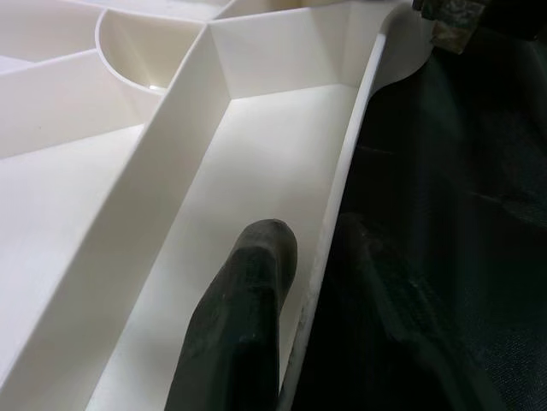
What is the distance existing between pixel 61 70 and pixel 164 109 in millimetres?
63

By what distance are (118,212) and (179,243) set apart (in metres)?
0.031

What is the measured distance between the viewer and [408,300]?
0.063 m

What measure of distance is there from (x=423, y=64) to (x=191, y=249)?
127 mm

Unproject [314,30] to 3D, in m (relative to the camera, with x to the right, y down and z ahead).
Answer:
(0.016, -0.074, 0.147)

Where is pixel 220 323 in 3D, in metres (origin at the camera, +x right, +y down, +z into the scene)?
(-0.010, 0.021, 0.060)

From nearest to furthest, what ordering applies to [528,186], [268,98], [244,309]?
1. [244,309]
2. [528,186]
3. [268,98]

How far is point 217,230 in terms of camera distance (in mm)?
138

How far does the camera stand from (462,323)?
0.098 meters

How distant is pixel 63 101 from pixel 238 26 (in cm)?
9.0

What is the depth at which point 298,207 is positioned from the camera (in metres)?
0.135

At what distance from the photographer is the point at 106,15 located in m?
0.153

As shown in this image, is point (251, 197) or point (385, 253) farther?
point (251, 197)

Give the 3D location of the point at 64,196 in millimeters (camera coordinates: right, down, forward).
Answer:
(-100, -4, 162)

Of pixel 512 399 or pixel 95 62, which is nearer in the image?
pixel 512 399

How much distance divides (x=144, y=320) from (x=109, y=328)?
1.1 cm

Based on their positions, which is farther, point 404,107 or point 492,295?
point 404,107

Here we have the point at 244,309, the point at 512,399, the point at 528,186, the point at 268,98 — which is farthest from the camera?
the point at 268,98

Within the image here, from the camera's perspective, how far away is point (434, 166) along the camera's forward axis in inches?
5.16

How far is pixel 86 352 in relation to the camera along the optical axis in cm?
10.7

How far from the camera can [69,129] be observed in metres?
0.175

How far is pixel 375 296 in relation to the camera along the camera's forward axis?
6.4cm

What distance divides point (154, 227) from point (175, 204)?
1.5 cm
